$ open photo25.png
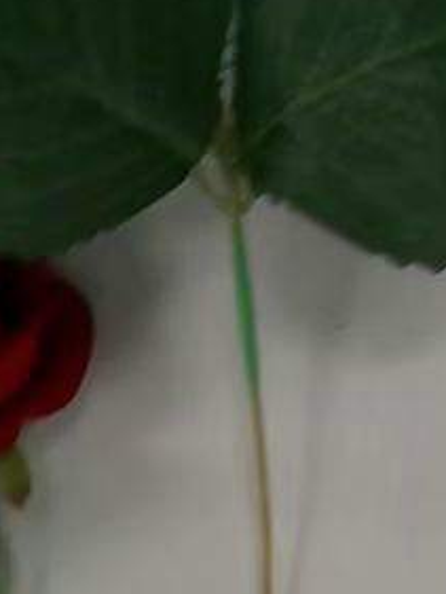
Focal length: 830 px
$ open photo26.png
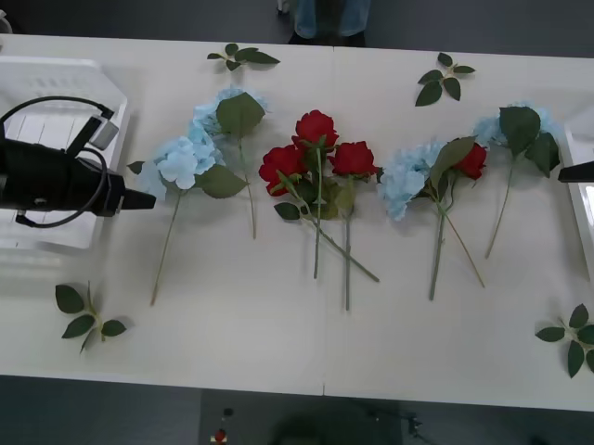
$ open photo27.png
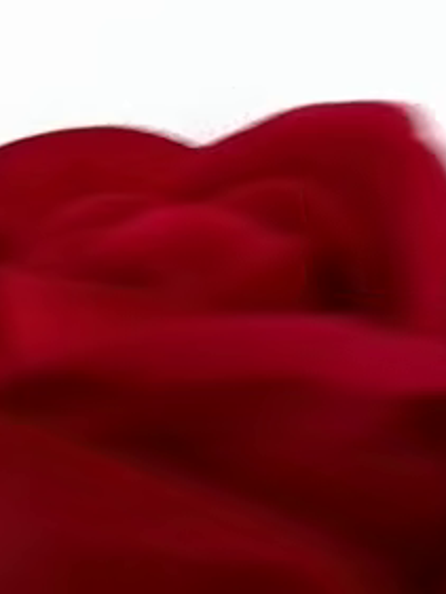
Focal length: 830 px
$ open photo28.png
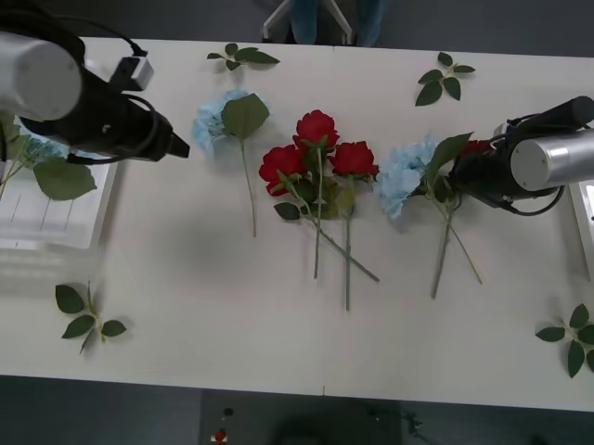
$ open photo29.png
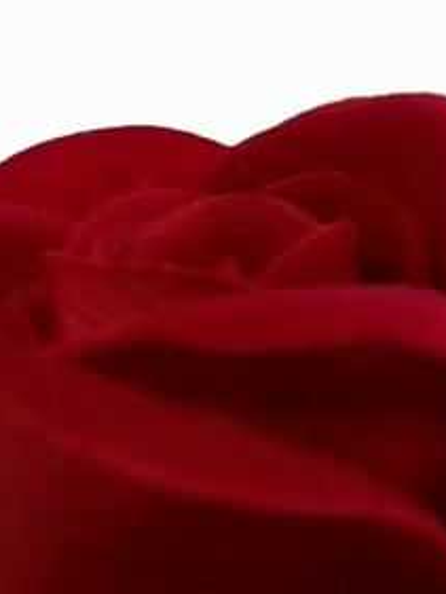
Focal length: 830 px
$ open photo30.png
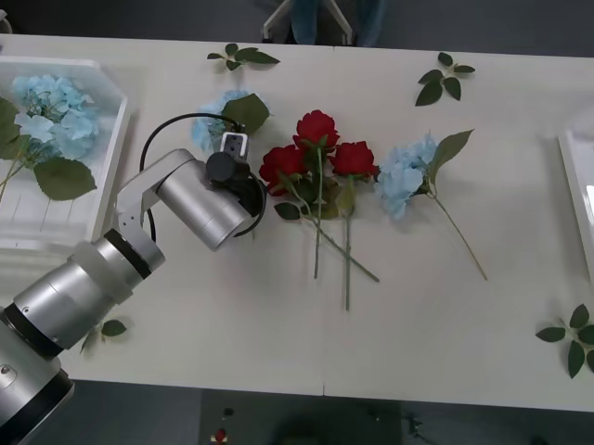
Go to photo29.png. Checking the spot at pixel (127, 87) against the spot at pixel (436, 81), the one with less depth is the spot at pixel (127, 87).
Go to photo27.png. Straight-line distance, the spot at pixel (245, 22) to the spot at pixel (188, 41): 7mm.
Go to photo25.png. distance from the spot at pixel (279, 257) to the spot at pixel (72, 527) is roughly 114mm
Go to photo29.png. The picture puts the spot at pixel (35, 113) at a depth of 319mm.
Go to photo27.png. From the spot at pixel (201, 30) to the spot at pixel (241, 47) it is 5mm.
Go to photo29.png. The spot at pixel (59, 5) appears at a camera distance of 331mm.
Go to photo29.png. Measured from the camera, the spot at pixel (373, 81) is 377mm away.
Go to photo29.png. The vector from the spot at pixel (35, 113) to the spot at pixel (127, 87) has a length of 38mm.
